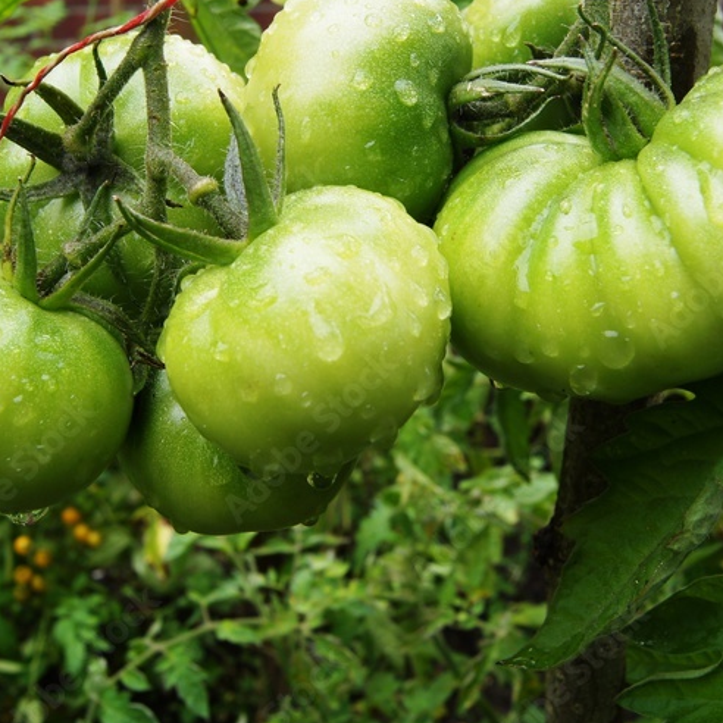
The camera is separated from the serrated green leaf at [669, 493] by 37.9 centimeters.
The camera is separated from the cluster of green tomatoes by 33.9 centimeters.
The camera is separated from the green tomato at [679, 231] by 33.6 centimeters.
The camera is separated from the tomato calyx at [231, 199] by 36.7 centimeters.
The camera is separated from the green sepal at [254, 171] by 34.1 centimeters.
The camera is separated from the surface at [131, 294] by 39.4 centimeters.
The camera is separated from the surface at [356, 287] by 33.1 centimeters.
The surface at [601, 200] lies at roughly 35.1 centimeters from the camera.
